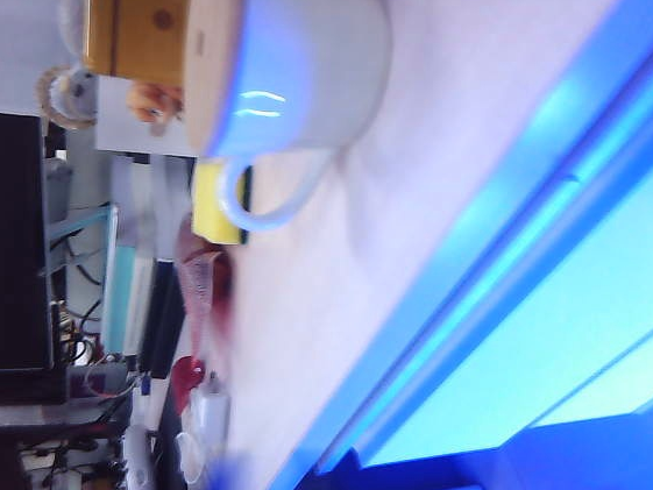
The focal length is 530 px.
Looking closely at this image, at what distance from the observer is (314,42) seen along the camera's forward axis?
22.4 centimetres

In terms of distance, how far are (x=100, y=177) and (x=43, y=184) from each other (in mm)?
163

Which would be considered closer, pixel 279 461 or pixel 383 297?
pixel 383 297

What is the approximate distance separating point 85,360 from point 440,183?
1.226 meters

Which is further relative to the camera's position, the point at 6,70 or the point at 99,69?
the point at 6,70

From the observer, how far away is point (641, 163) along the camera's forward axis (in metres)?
0.187

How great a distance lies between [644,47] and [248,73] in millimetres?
136

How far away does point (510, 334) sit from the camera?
27.3cm

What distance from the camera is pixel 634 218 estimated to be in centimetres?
21.2

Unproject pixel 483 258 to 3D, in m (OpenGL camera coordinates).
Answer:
(0.064, -0.006, -0.216)

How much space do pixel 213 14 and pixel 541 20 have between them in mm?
128

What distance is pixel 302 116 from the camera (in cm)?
23.7

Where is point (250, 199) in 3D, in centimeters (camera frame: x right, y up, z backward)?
(-6.6, 3.9, -45.8)

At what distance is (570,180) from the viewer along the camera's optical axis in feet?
0.616

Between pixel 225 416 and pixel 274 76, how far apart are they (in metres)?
0.369

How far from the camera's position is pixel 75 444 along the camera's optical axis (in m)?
1.286

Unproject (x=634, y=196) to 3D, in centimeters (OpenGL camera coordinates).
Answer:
(11.5, 1.8, -19.9)

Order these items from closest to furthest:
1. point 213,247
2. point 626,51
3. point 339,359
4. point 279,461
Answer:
point 626,51 → point 339,359 → point 279,461 → point 213,247

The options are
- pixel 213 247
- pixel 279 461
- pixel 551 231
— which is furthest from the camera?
pixel 213 247

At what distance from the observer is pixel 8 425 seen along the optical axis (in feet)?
4.031

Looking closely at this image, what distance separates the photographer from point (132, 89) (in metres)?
0.469

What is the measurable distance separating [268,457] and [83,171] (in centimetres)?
58.5

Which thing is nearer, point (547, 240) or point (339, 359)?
point (547, 240)
